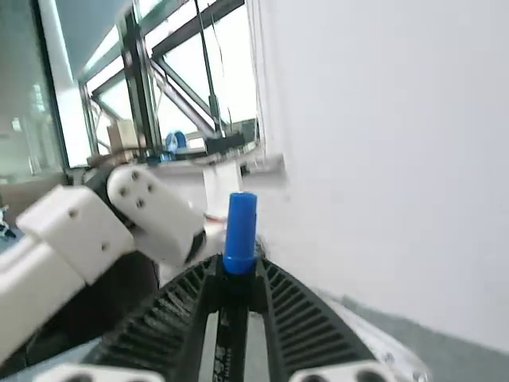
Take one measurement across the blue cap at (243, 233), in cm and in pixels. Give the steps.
Real size ≈ 1.0 cm
Edges: (226, 232), (256, 235)
Apparent size = √((256 − 226)² + (235 − 232)²) = 30 px
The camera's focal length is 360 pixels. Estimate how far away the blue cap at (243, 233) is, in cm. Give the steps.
Distance from the camera = focal length × real size ÷ apparent size = 360 × 1.0 ÷ 30 = 12.0 cm
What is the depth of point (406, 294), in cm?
58.5
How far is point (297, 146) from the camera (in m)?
0.712
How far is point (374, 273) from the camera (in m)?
0.625
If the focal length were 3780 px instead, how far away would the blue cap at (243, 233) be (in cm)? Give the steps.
Distance from the camera = focal length × real size ÷ apparent size = 3780 × 1.0 ÷ 30 = 126.0 cm
